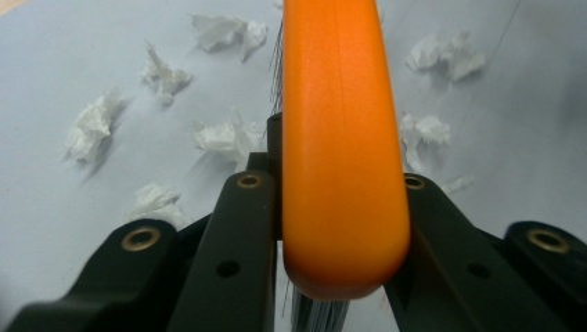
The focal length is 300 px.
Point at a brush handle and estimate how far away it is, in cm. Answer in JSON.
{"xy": [345, 202], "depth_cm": 6.8}
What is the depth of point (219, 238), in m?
0.064
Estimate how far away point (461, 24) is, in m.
0.299
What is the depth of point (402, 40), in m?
0.283
